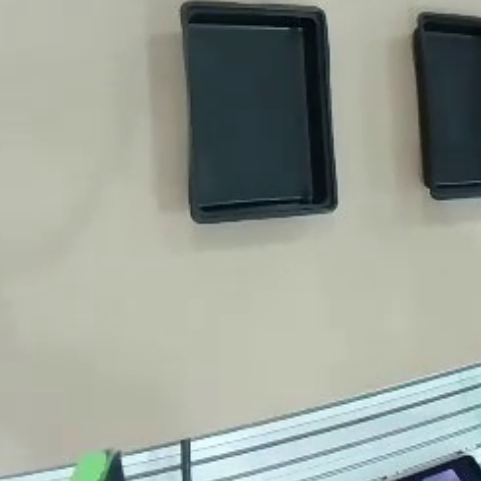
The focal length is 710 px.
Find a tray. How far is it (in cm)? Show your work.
Location: (256, 59)
Opposite edges: (189, 113), (328, 107)
Apparent size = √((328 − 189)² + (113 − 107)²) = 139 px
Actual size ≈ 12.8 cm
Distance from the camera = focal length × actual size / apparent size = 710 × 12.8 / 139 = 65.4 cm
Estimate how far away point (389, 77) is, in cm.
69.8
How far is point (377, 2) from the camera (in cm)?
68.6
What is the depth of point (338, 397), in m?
0.692
